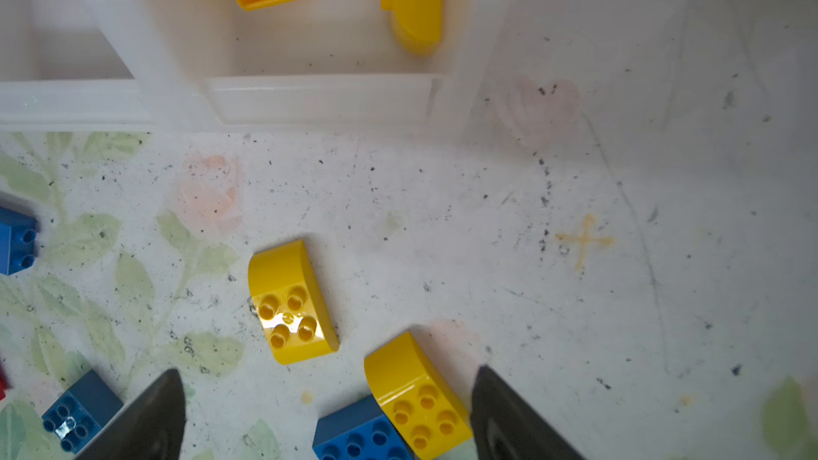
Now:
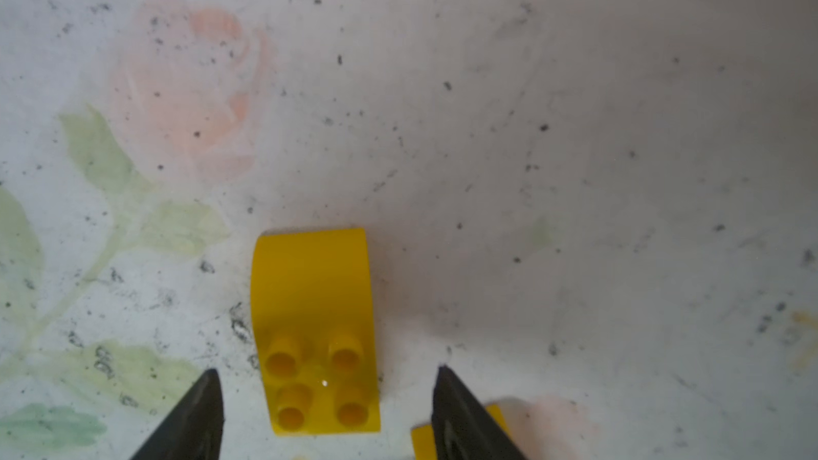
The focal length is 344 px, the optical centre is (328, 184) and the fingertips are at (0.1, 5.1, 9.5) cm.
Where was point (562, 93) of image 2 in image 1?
[374, 151]
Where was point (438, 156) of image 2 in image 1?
[326, 194]
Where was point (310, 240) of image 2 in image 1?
[273, 249]
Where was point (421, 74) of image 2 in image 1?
[307, 159]
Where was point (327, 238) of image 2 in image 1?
[281, 246]
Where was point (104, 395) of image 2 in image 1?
[191, 368]
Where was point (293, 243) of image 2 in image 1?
[265, 252]
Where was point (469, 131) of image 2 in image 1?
[337, 179]
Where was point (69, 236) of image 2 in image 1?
[165, 276]
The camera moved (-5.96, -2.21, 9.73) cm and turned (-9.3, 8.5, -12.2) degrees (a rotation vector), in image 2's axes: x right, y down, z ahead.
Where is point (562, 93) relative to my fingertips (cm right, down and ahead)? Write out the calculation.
In image 1: (374, 151)
Lens distortion: small
Without the rotation = (374, 151) rotated by (9.3, -8.5, 12.2) degrees = (336, 100)
Disparity in x = 336 - 562 = -226 px
Pixels from centre = 336 - 328 = 8 px
Depth = (focal length × move right - pixels from centre × move ahead) / disparity = (344 × (-5.96) - 8 × 9.73) / (-226) = (-2050.24 - 77.84) / (-226) = -2128.08 / (-226) = 9.4 cm
Right of the camera ≈ 6.4 cm
Down from the camera ≈ -2.3 cm
From the fingertips = (right, down, depth) - fingertips = (6.4, -2.3, 9.4) - (0.1, 5.1, 9.5) = (6.3, -7.4, -0.1) cm
If I closed now, would that point be between the fingertips? no
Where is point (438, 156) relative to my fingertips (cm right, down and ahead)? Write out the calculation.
In image 1: (326, 194)
Lens distortion: small
Without the rotation = (326, 194) rotated by (9.3, -8.5, 12.2) degrees = (278, 132)
Disparity in x = 278 - 438 = -160 px
Pixels from centre = 278 - 328 = -50 px
Depth = (focal length × move right - pixels from centre × move ahead) / disparity = (344 × (-5.96) - (-50) × 9.73) / (-160) = (-2050.24 - (-486.5)) / (-160) = -1563.74 / (-160) = 9.8 cm
Right of the camera = (x - centre x) × depth / focal length = (438 - 328) × 9.8 / 344 = 3.1 cm
Down from the camera = (y - centre y) × depth / focal length = (156 - 184) × 9.8 / 344 = -0.8 cm
From the fingertips = (right, down, depth) - fingertips = (3.1, -0.8, 9.8) - (0.1, 5.1, 9.5) = (3.0, -5.9, 0.3) cm
If I closed now, would that point be between the fingertips? no
